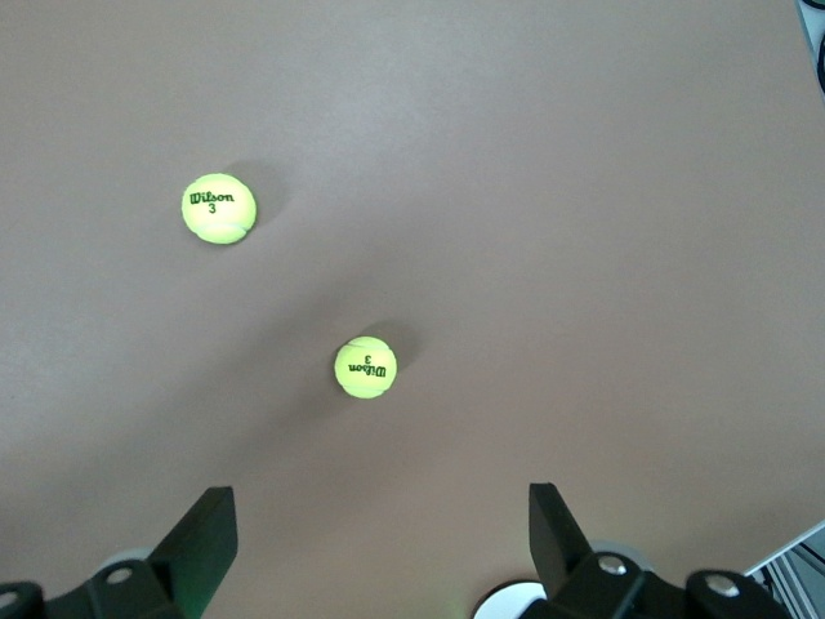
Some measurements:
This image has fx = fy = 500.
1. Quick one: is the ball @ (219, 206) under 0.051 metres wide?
No.
